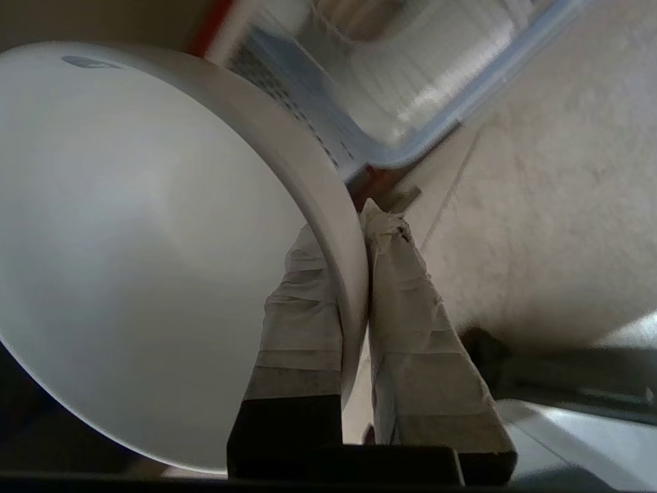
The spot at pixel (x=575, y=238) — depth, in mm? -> Approximately 591 millimeters
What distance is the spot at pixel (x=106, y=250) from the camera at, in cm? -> Approximately 12.0 centimeters
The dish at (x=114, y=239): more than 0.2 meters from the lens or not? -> No
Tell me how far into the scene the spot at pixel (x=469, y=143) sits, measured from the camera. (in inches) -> Approximately 23.7 inches
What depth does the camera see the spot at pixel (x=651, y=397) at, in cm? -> Approximately 43.2 centimeters
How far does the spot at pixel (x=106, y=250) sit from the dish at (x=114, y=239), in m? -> Approximately 0.004 meters
